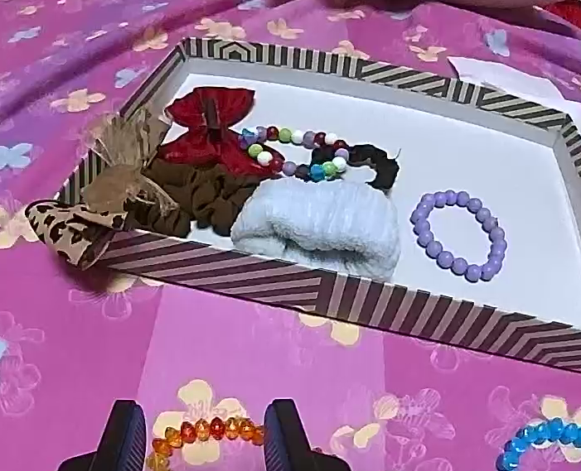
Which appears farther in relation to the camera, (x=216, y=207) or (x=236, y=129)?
(x=236, y=129)

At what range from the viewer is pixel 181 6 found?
1.635 feet

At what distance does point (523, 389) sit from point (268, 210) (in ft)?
0.53

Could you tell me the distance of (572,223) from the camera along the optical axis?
0.33 metres

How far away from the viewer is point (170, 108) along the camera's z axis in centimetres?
36.6

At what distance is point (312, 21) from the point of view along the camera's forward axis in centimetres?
50.7

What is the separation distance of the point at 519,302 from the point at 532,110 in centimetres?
18.8

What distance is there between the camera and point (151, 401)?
21.7cm

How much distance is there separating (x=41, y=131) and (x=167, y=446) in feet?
0.90

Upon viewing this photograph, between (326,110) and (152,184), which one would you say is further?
(326,110)

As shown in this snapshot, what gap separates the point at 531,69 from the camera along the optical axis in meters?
0.52

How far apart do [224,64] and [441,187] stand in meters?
0.20

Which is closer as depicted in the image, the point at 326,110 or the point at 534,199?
the point at 534,199

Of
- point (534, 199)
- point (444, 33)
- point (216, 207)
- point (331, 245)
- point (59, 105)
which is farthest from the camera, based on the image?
point (444, 33)

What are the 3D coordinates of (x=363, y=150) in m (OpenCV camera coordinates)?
(0.050, -0.057, 0.337)

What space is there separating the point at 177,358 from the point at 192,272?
0.144 ft

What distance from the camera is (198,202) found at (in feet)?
0.92

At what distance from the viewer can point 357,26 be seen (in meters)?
0.53

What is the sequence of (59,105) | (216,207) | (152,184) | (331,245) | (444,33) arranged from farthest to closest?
(444,33), (59,105), (216,207), (331,245), (152,184)

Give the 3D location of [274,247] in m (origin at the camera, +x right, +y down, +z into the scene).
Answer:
(-0.008, 0.006, 0.256)

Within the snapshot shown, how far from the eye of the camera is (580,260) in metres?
0.31

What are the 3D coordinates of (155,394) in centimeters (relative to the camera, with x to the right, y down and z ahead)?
(-6.1, 7.3, 22.0)

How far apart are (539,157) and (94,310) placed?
352 millimetres
